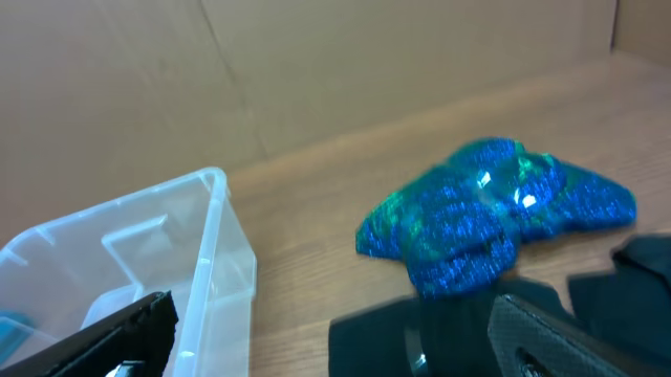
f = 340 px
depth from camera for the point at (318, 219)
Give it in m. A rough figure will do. Approximately 0.49 meters
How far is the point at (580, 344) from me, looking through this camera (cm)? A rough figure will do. Approximately 6 centimeters
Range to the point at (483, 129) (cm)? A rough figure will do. Approximately 55 centimeters
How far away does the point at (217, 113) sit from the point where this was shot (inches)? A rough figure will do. Approximately 24 inches
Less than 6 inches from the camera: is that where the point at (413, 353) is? No
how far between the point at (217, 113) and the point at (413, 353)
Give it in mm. Approximately 517 millimeters
